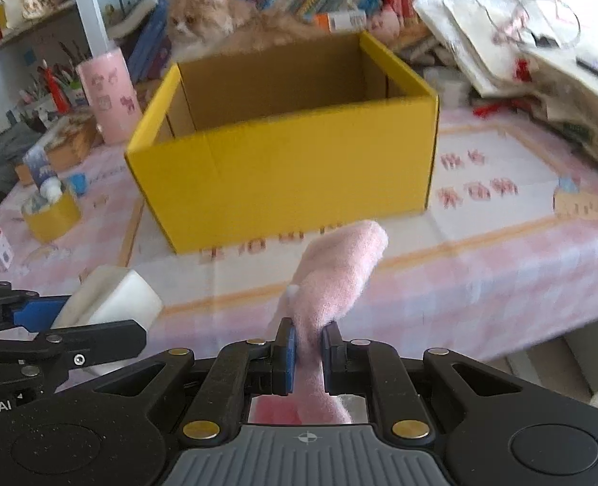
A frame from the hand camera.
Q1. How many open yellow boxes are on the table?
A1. Just one

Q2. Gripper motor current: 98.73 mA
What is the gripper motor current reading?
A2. 98.73 mA

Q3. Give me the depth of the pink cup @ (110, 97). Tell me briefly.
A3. The pink cup @ (110, 97) sits 0.496 m from the camera.

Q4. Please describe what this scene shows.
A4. A black gripper holds a soft, fuzzy item in front of a table with an open box on it. Another black gripper at the left holds something white. The table has a patterned cloth, and the area behind the box is cluttered with papers and other household things.

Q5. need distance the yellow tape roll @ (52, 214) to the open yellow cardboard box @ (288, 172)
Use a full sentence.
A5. The estimated distance from the open yellow cardboard box @ (288, 172) to the yellow tape roll @ (52, 214) is 0.305 m.

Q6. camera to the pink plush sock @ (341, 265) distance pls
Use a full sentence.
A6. The pink plush sock @ (341, 265) is at a depth of 0.141 m.

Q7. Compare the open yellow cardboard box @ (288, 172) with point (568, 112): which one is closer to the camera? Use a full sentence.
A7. Between the open yellow cardboard box @ (288, 172) and point (568, 112), the one closer to the camera is the open yellow cardboard box @ (288, 172).

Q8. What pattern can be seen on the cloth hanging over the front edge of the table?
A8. It has a pale pink and white checked pattern.

